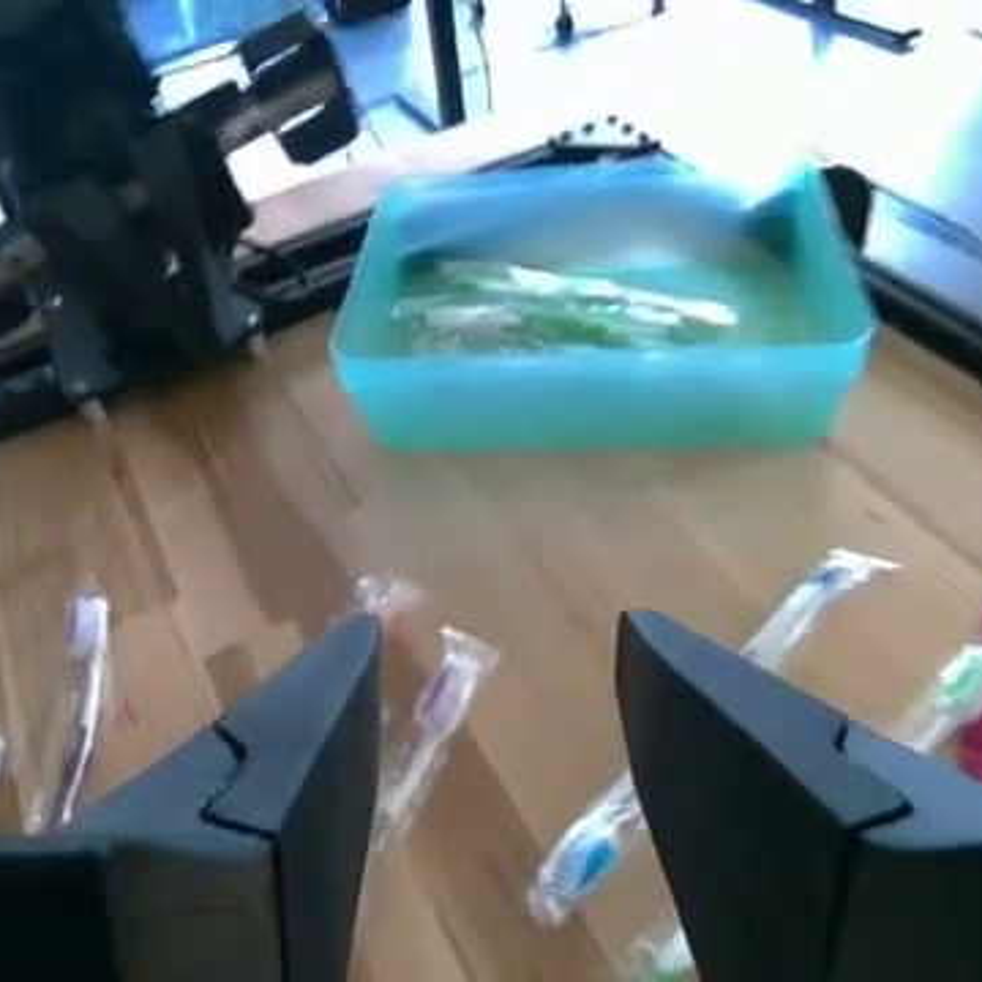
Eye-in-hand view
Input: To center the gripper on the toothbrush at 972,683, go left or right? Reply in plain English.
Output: It's right for the toothbrush at 972,683.
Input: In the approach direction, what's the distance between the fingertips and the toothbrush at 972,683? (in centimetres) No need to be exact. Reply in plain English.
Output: 18 cm ahead.
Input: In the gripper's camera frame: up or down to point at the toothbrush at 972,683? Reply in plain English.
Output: Down, in its own frame.
